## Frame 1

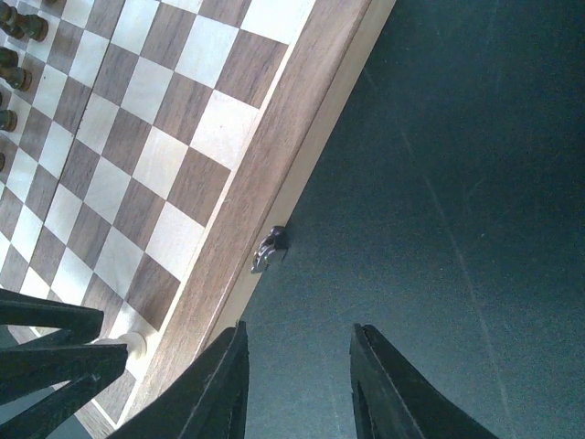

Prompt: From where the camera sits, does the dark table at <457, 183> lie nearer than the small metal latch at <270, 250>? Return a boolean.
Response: True

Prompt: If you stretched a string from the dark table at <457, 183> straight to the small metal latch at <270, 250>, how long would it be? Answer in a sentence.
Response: Measured point to point, the dark table at <457, 183> and the small metal latch at <270, 250> are 9 centimetres apart.

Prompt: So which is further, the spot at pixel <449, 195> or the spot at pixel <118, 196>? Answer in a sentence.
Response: When the spot at pixel <449, 195> and the spot at pixel <118, 196> are compared by camera distance, the farther is the spot at pixel <118, 196>.

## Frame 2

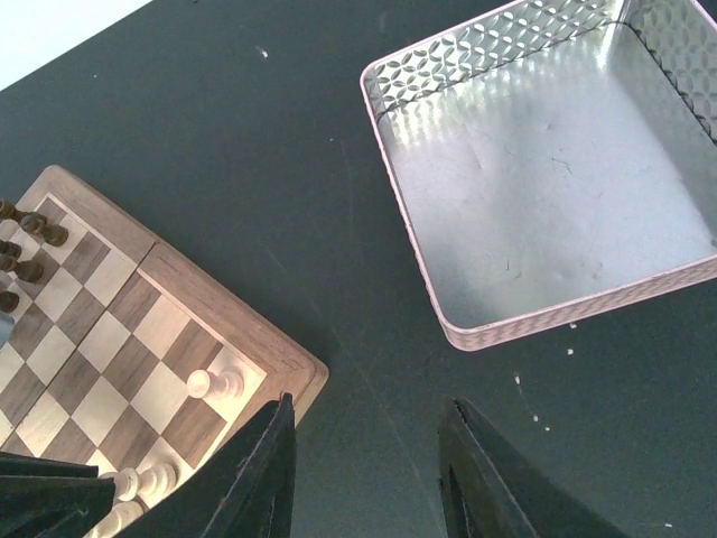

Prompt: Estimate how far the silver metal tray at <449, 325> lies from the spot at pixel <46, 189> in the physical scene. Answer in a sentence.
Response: In the real scene, the spot at pixel <46, 189> and the silver metal tray at <449, 325> are separated by 33 centimetres, point to point.

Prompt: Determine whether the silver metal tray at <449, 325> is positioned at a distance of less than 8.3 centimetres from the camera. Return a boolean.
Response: False

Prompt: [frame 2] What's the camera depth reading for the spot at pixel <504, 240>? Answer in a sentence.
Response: Measured from the camera, the spot at pixel <504, 240> is 25 centimetres away.

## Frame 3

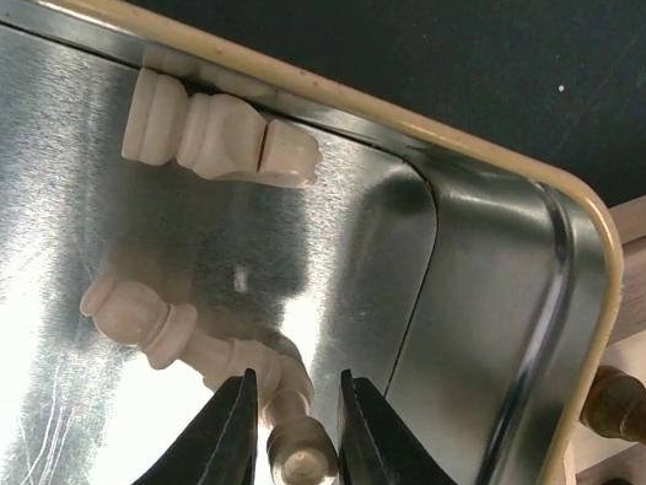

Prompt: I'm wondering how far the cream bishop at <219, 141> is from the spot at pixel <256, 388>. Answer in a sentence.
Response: The real-world distance between the spot at pixel <256, 388> and the cream bishop at <219, 141> is approximately 5 centimetres.

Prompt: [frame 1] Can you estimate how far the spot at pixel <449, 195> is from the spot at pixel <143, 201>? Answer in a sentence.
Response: Going straight from the spot at pixel <143, 201> to the spot at pixel <449, 195> covers 15 centimetres.

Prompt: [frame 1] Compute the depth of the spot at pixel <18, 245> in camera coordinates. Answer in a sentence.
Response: The range from the camera to the spot at pixel <18, 245> is 24 centimetres.

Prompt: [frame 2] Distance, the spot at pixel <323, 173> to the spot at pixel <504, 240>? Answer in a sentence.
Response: The actual distance between the spot at pixel <323, 173> and the spot at pixel <504, 240> is close to 13 centimetres.

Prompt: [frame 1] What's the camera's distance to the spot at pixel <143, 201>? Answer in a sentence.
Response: The spot at pixel <143, 201> has a depth from the camera of 19 centimetres.

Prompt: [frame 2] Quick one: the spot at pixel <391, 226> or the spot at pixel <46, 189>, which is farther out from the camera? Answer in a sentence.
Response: Comparing the spot at pixel <46, 189> with the spot at pixel <391, 226>, the object at greater depth is the spot at pixel <46, 189>.

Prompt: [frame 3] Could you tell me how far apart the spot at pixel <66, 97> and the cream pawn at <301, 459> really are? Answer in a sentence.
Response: Going straight from the spot at pixel <66, 97> to the cream pawn at <301, 459> covers 8 centimetres.

